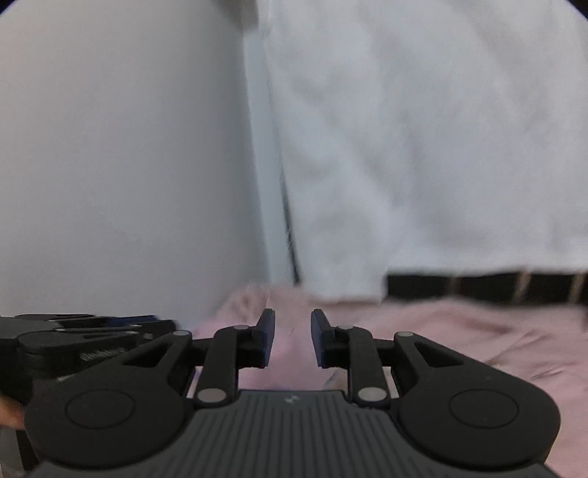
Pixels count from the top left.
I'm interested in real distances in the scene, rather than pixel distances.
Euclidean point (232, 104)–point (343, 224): 0.348 m
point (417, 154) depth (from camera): 0.301 m
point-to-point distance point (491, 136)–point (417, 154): 0.106 m
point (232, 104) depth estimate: 0.487 m
